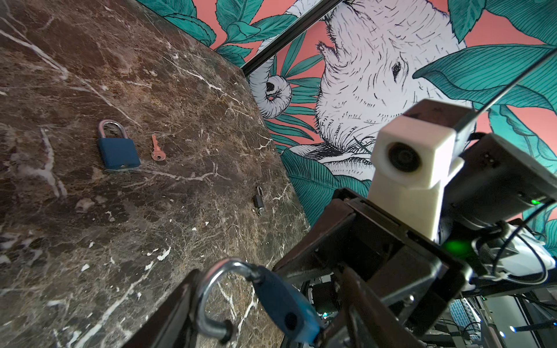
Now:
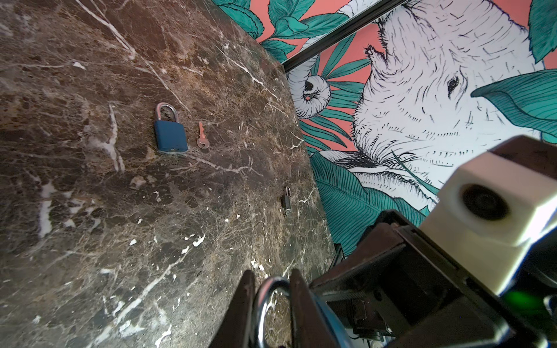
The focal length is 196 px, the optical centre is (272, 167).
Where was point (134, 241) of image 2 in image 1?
[86, 266]
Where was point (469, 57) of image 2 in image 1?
[406, 43]
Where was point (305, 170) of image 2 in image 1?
[277, 168]
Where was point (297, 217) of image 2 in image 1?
[272, 214]
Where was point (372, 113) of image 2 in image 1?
[332, 105]
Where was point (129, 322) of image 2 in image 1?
out of view
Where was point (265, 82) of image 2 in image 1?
[224, 88]
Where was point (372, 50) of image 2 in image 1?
[323, 45]
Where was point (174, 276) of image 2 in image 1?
[139, 294]
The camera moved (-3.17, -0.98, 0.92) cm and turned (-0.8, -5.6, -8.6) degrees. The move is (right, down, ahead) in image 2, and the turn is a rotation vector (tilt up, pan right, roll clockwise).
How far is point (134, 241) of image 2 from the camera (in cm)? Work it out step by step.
In image 1: (86, 266)
Lens distortion: small, but non-square pixels can throw off triangulation
Estimated depth ≈ 19.9 cm
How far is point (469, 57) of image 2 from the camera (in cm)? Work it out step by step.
In image 1: (406, 43)
Lens distortion: small, but non-square pixels can throw off triangulation
Estimated depth ≈ 57.5 cm
